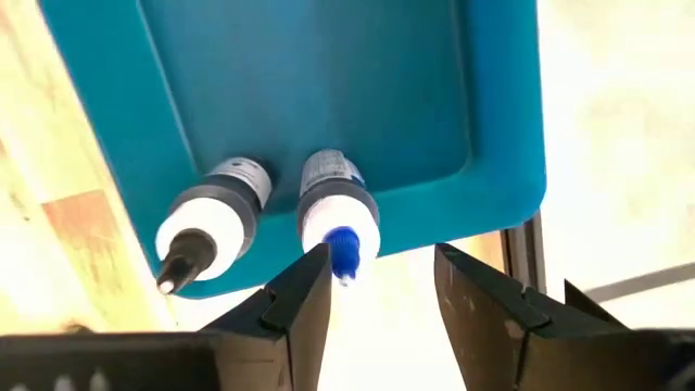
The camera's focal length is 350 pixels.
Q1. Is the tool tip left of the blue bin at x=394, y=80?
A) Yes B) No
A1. A)

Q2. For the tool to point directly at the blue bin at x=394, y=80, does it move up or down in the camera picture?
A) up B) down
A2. A)

